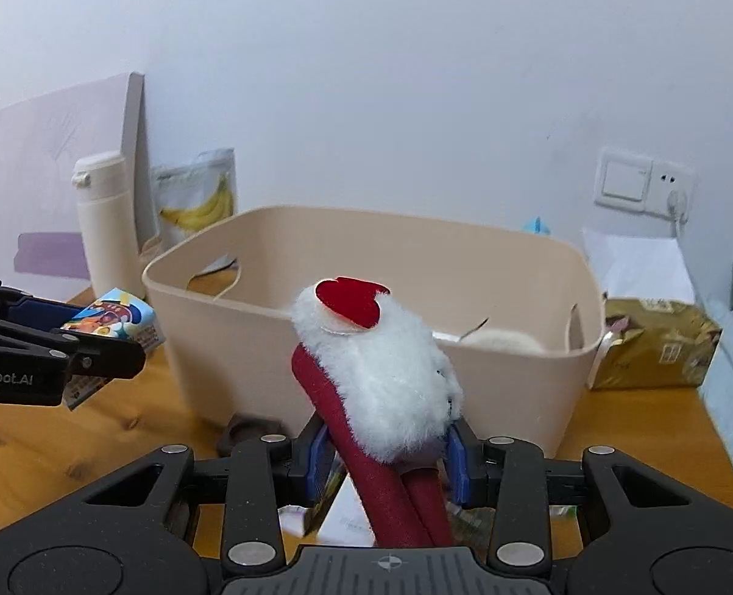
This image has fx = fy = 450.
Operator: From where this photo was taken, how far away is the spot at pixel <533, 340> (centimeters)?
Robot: around 33.4 cm
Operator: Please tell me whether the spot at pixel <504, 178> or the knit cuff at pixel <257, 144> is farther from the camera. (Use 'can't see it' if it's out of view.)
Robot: can't see it
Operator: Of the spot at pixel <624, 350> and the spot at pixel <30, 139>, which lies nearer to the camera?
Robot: the spot at pixel <624, 350>
